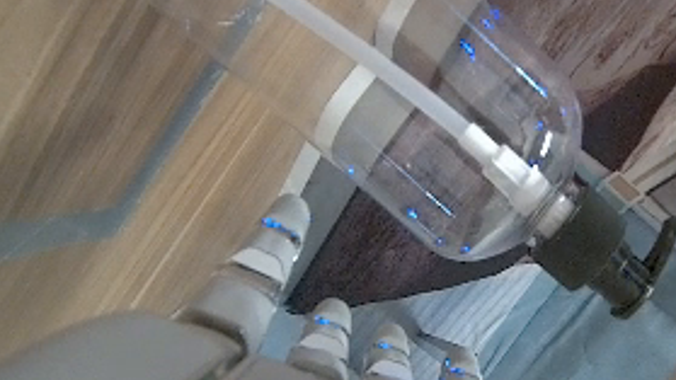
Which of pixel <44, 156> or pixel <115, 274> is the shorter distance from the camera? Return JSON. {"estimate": "pixel <44, 156>"}
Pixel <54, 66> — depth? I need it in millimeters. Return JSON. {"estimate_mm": 207}
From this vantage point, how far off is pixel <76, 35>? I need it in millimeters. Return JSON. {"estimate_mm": 206}
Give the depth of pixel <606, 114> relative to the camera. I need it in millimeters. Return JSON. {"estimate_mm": 358}
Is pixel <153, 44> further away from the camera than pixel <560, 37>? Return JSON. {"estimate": false}
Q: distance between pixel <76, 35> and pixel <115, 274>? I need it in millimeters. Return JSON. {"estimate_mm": 172}
